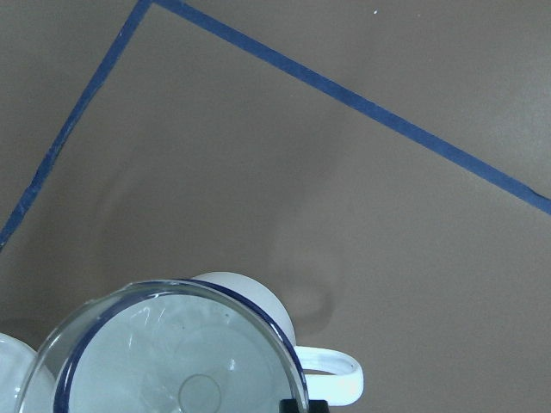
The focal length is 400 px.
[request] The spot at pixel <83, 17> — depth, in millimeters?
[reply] 289 mm
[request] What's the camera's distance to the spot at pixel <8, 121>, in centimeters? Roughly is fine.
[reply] 29 cm
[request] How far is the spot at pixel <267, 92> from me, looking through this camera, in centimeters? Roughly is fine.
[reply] 28 cm
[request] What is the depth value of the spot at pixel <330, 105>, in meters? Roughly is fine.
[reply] 0.27 m
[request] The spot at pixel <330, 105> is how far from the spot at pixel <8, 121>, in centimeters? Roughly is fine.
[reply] 23 cm
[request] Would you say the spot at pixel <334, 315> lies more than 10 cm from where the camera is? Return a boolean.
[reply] True
